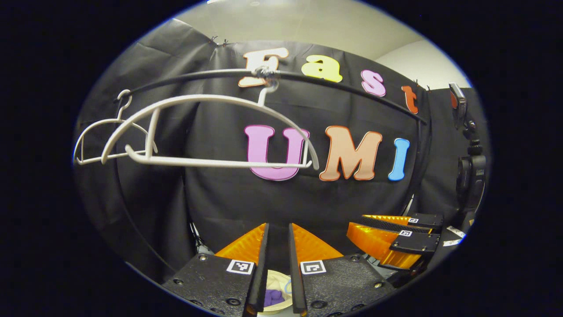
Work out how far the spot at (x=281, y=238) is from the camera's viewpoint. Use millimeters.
670 mm.

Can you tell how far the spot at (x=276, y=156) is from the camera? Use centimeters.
65.4 cm.

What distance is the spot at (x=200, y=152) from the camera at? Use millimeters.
647 mm.

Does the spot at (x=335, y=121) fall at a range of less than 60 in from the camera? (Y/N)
Y.

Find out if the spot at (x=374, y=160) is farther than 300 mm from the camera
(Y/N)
Y.

